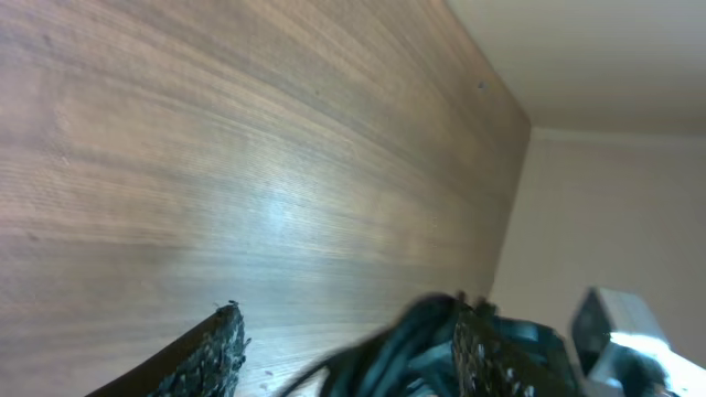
Work out whether the spot at pixel (x=255, y=40) or the spot at pixel (x=495, y=126) is the more distant one.
=> spot at pixel (x=495, y=126)
Which is farther from the spot the photo was taken from, the spot at pixel (x=95, y=103) or the spot at pixel (x=209, y=293)?
=> spot at pixel (x=209, y=293)
Which of these two is further from the camera: the spot at pixel (x=62, y=227), the spot at pixel (x=552, y=179)?
=> spot at pixel (x=552, y=179)
Check: the spot at pixel (x=172, y=65) nearer than 0.2 metres to camera?
=> no
How far off is the spot at pixel (x=62, y=227) from the spot at pixel (x=95, y=103), in m? Leave out the unit.
=> 0.084
